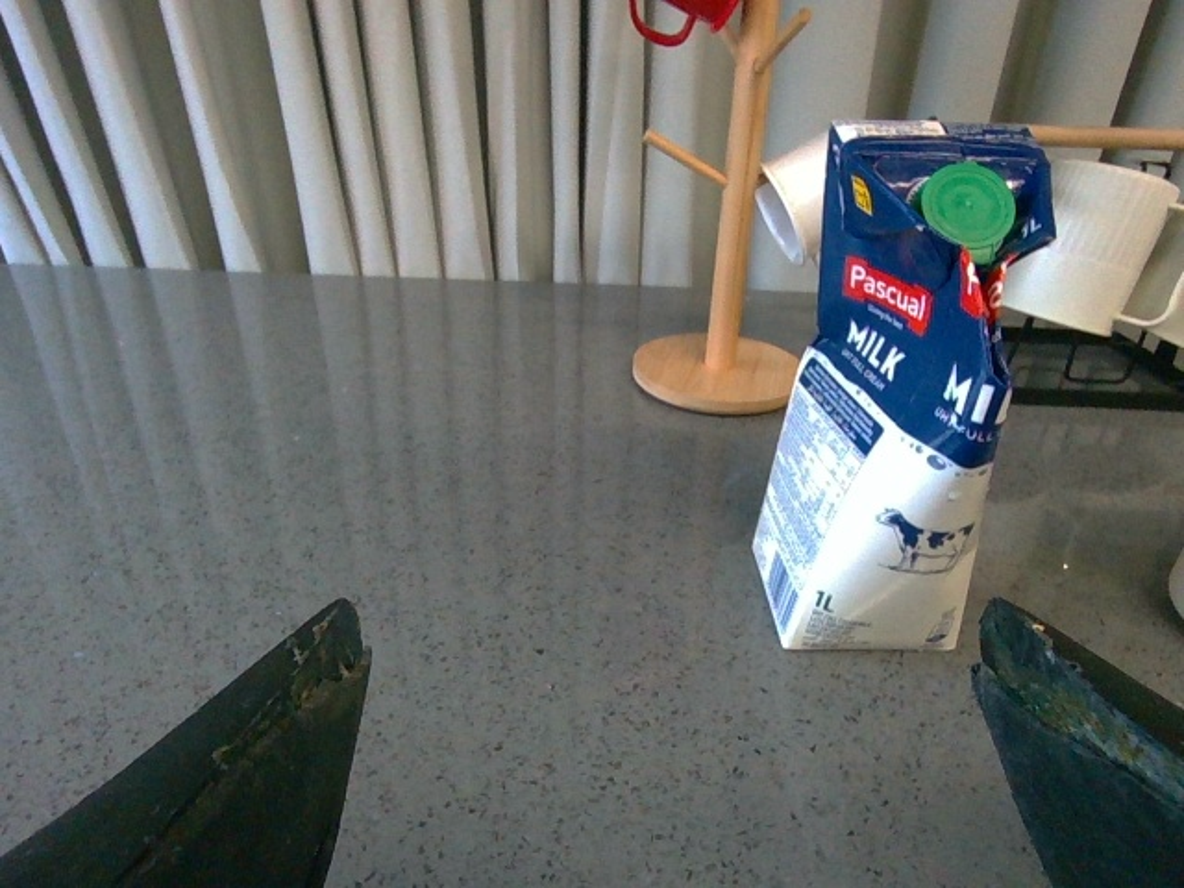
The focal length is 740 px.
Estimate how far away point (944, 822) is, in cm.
23.5
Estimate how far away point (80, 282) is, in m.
0.676
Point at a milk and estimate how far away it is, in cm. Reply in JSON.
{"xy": [901, 398], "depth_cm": 24.8}
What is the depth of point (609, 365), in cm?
55.5
